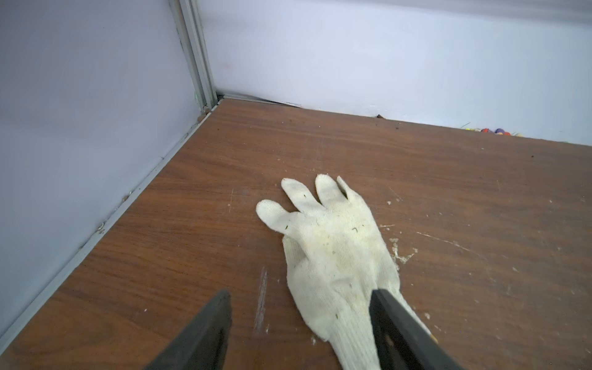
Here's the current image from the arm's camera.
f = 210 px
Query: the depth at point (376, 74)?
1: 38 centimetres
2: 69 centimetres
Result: 1
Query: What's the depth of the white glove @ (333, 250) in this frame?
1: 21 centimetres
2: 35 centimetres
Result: 1
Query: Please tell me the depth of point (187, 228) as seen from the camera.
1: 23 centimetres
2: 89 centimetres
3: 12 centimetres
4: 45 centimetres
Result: 1
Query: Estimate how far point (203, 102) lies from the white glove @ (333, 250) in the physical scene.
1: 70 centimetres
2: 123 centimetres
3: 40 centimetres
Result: 3
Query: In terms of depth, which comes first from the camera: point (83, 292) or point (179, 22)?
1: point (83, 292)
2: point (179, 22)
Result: 1
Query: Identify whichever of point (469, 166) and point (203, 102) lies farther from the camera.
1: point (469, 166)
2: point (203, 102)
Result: 2
